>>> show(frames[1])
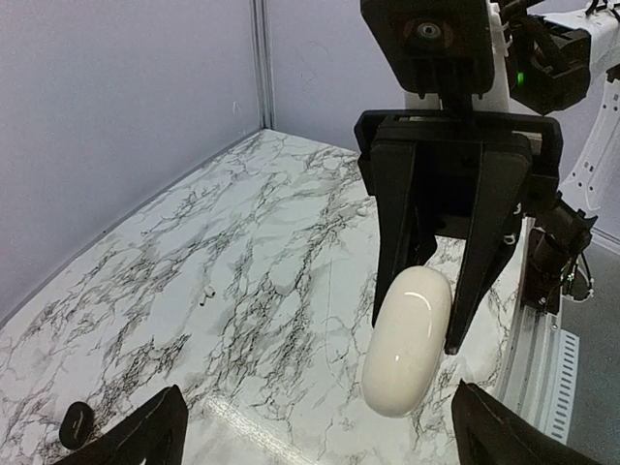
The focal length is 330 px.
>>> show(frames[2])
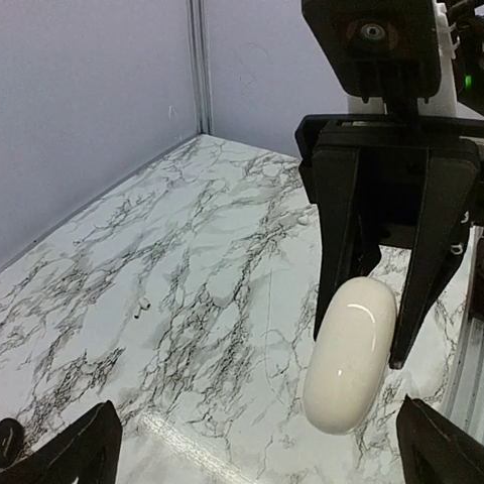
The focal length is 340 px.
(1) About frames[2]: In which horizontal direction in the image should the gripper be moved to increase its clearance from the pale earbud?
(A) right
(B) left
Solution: B
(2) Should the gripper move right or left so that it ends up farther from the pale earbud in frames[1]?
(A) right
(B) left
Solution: B
